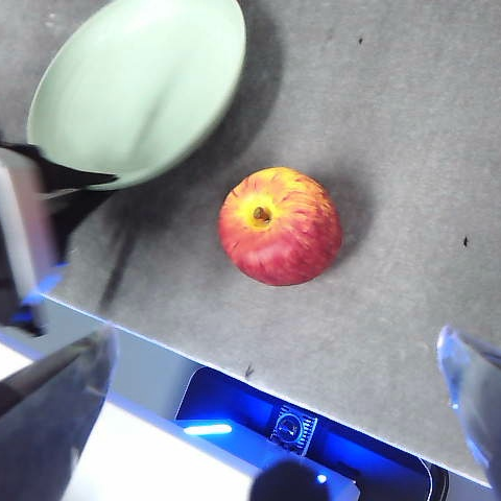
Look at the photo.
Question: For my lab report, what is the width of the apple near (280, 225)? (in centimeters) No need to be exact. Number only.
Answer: 7

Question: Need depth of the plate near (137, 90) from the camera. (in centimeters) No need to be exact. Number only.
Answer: 41

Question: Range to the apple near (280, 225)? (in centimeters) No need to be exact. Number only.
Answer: 26

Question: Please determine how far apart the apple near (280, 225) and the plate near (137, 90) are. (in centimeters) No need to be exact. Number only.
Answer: 23

